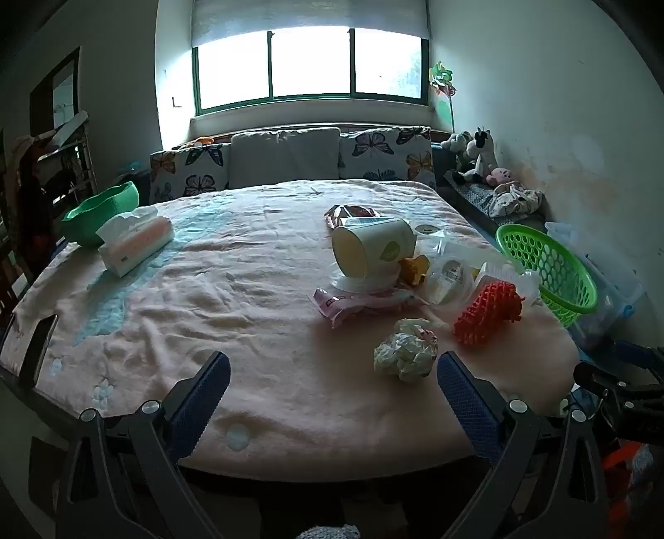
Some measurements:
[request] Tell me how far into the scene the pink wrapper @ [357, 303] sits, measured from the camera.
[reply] 259mm
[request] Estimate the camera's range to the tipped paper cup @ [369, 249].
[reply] 265mm
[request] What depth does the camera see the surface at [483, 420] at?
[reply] 65mm
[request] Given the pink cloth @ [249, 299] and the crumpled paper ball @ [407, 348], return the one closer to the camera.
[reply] The crumpled paper ball
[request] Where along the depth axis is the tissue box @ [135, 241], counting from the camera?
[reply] 369mm
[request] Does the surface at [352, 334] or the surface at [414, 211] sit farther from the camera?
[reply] The surface at [414, 211]
